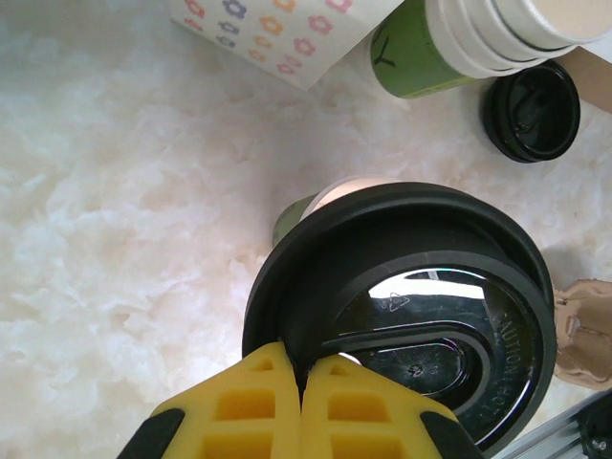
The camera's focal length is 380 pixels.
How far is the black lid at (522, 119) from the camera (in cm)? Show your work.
True span ≈ 9.0 cm
Endpoints: (487, 132), (579, 100)
Apparent span = √((579 − 487)² + (132 − 100)²) = 97 px
Depth = focal length × true span ÷ apparent span = 380 × 9.0 ÷ 97 = 35.3 cm
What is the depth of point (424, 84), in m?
0.268
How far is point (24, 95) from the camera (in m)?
0.241
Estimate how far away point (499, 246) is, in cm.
9.8
